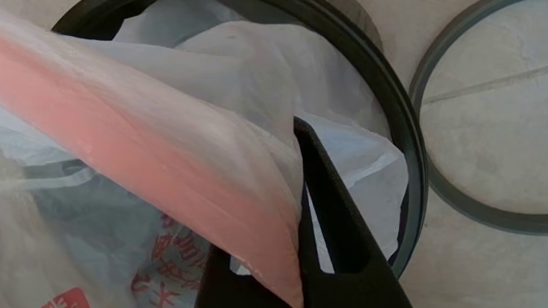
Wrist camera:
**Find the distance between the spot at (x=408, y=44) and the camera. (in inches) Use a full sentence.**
Looking through the camera, the spot at (x=408, y=44) is about 19.0 inches away.

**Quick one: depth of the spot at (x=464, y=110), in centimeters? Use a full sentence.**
The estimated depth of the spot at (x=464, y=110) from the camera is 49.7 centimeters.

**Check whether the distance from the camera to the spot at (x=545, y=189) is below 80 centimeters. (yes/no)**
yes

